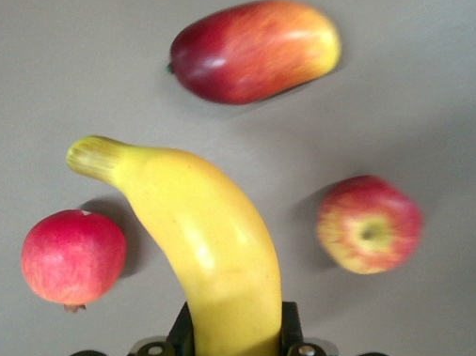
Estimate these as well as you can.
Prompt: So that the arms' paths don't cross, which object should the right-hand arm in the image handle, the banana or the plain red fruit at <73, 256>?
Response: the banana

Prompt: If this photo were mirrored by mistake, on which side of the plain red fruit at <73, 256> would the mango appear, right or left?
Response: left

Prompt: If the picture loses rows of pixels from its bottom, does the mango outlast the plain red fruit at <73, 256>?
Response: yes

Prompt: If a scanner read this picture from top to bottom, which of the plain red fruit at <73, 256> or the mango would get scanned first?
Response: the mango

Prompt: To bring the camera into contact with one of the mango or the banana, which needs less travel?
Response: the banana

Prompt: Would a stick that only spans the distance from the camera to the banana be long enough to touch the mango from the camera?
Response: no

